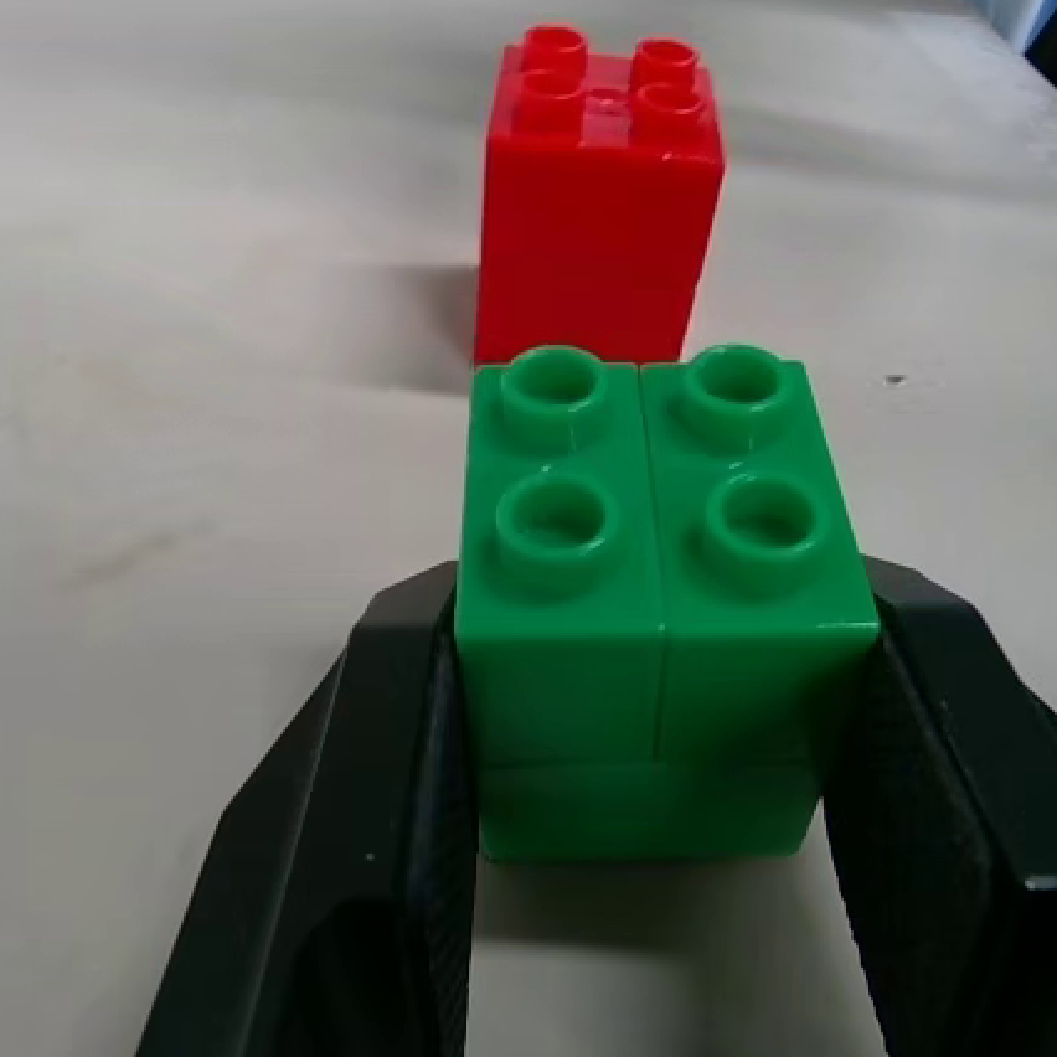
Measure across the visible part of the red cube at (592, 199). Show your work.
Actual span ≈ 2.9 cm
Edge pixels: (482, 194), (715, 205)
Span in the image = √((715 - 482)² + (205 - 194)²) = 233 px
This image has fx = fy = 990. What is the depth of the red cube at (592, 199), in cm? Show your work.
Distance = focal length × actual span / span in the image = 990 × 2.9 / 233 = 12.3 cm
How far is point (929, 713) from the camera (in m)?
0.07
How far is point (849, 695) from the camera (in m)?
0.08
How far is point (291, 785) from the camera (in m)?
0.07
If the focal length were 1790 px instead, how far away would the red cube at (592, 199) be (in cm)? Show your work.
Distance = focal length × actual span / span in the image = 1790 × 2.9 / 233 = 22.3 cm
